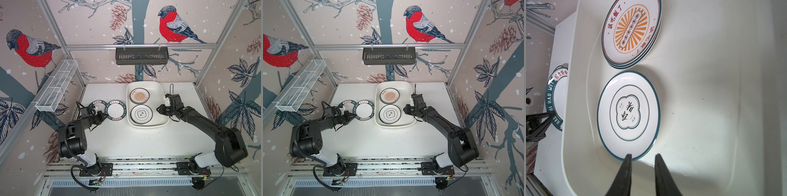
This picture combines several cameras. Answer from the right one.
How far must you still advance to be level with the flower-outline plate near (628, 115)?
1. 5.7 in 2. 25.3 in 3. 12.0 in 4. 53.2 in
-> 1.
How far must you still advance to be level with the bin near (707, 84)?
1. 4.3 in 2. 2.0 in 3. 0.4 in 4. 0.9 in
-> 1.
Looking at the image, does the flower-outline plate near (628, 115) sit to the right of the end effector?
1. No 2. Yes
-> 1.
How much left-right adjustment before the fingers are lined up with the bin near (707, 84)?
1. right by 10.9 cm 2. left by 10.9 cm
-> 1.
